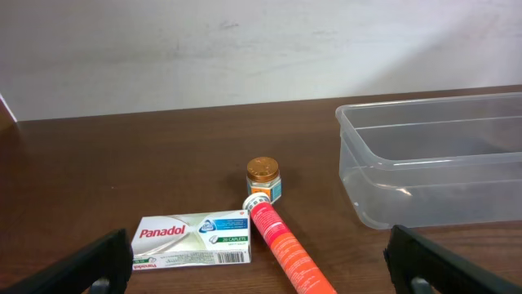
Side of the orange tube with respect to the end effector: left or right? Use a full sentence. Compared with the jaws, the orange tube is off to the right.
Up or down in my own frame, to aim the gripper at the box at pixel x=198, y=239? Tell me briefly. It's down in the gripper's frame.
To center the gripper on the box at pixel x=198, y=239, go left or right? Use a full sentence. With the gripper as reference, the box at pixel x=198, y=239 sits to the left.
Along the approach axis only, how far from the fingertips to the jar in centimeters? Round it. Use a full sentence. To be level with the jar, the gripper must still advance 20 centimetres.
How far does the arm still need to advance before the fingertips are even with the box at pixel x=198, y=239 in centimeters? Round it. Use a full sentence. The along-axis distance from the fingertips to the box at pixel x=198, y=239 works out to 13 centimetres.
